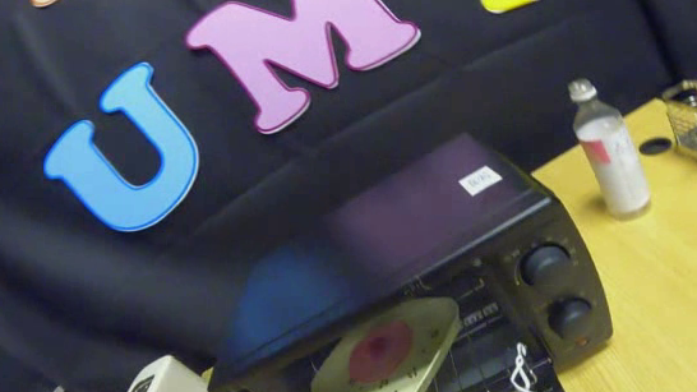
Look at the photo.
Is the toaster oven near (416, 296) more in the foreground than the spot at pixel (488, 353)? yes
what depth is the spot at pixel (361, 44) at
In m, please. approx. 0.73 m
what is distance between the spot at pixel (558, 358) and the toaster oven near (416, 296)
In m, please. approx. 0.15 m
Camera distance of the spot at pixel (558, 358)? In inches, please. approx. 11 in
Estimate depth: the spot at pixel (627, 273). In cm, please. approx. 36 cm
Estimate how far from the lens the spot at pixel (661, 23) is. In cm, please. approx. 70 cm
